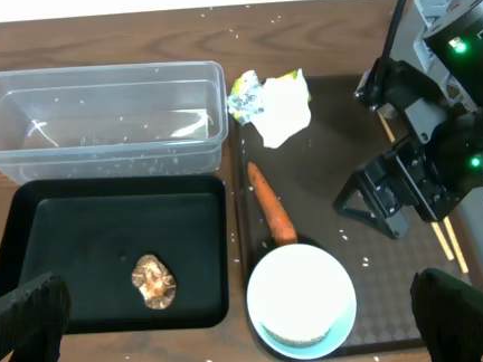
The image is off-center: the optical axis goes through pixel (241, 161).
Question: Describe the small orange carrot's position with the gripper's fingertips as the reference point: three values x, y, z in centimetres, camera axes x forward, y left, z up.
Answer: [36.1, -5.1, -5.2]

